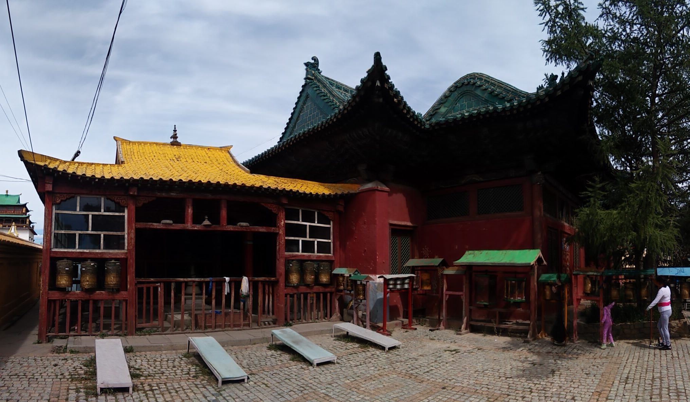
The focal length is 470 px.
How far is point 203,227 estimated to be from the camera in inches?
382

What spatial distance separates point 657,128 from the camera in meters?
9.90

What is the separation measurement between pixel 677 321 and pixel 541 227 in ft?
10.1

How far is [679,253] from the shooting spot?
1445 cm

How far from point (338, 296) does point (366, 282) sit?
1501 millimetres

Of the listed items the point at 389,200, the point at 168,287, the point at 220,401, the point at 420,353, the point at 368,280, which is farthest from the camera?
the point at 168,287

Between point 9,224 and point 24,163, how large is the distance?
35050 millimetres

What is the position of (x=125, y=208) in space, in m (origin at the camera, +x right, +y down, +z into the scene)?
(-4.19, 0.15, 9.07)

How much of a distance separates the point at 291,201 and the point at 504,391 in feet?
20.3

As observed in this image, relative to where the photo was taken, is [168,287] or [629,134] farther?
[168,287]

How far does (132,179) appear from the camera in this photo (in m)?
8.82

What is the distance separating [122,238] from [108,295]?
108 cm

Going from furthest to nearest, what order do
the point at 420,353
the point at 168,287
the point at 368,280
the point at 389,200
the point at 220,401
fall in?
1. the point at 168,287
2. the point at 389,200
3. the point at 368,280
4. the point at 420,353
5. the point at 220,401

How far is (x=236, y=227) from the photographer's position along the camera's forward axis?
1001 centimetres

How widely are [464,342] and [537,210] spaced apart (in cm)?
347

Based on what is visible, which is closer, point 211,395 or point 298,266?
point 211,395

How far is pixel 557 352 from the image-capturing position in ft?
26.5

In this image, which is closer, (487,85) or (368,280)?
(368,280)

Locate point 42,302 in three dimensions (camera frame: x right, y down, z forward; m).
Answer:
(-5.30, 1.77, 8.32)

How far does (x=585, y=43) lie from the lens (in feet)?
35.6

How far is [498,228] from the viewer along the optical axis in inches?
438

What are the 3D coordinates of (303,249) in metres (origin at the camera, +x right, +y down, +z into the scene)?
(-0.97, 1.15, 11.15)

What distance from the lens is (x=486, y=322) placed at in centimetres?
1009
